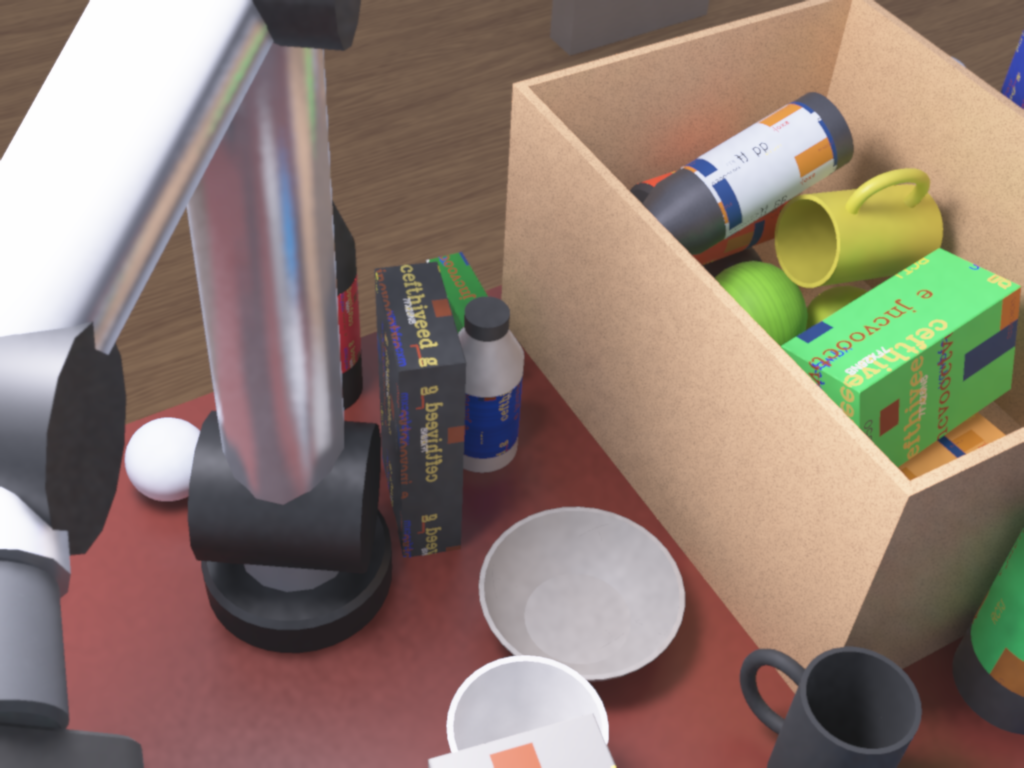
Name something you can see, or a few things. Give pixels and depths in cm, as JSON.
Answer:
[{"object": "box", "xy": [421, 406], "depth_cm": 76.3}, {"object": "bottle", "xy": [490, 385], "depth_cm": 85.9}]

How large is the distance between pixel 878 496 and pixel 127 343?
150.7 centimetres

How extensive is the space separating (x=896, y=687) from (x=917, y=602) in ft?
0.197

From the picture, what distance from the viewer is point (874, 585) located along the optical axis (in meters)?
0.701

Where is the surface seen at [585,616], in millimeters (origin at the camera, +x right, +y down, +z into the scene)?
(48, 151, 840)

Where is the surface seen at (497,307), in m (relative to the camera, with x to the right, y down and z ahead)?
(-0.010, -0.050, 0.849)

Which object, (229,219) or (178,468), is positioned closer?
(229,219)

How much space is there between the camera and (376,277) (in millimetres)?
791

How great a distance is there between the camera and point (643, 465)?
2.934ft

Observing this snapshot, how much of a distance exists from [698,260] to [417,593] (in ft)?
1.067

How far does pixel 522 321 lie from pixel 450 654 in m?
0.286

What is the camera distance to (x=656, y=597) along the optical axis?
0.836 meters

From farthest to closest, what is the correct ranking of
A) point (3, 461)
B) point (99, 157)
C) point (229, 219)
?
point (229, 219), point (99, 157), point (3, 461)

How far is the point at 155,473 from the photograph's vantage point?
85.5cm

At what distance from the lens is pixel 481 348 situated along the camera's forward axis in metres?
0.849

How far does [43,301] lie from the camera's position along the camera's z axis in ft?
1.596

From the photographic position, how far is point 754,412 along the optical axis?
0.743 metres
